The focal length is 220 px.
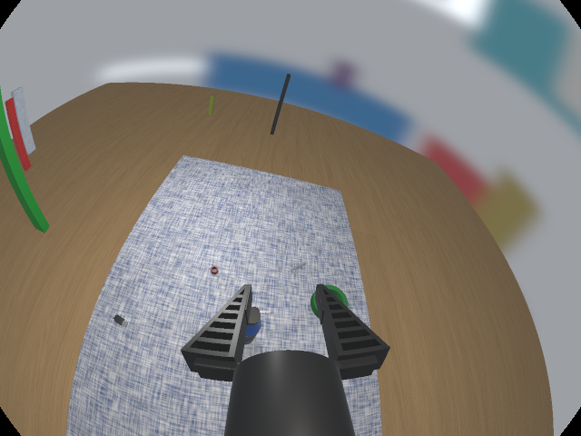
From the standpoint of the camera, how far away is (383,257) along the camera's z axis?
1.65 m

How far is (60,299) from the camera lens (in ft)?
2.15

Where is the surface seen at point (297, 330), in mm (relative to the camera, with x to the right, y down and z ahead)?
(17, 279, 486)

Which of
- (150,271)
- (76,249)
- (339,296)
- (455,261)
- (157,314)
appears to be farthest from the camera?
(455,261)

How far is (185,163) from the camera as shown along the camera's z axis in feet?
2.68

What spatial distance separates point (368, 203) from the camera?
2155 mm

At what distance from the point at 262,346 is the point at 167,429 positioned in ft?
0.99

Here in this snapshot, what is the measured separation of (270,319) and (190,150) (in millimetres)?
1984

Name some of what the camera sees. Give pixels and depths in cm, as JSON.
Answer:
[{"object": "hex key", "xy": [297, 267], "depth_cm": 61.7}, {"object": "bottle", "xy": [252, 327], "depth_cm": 34.5}, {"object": "plug", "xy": [120, 321], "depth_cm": 34.8}]

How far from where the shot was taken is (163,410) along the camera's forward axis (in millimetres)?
258

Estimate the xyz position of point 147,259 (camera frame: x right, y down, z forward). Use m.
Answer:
(-0.388, 0.112, 0.489)

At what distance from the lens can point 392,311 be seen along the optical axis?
129.9cm

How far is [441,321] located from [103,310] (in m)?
2.05

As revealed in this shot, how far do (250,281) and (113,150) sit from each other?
7.253 feet

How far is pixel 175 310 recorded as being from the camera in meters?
0.43

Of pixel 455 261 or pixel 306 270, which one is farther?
pixel 455 261

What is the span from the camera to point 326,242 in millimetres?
730

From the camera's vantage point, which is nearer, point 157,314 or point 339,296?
point 157,314
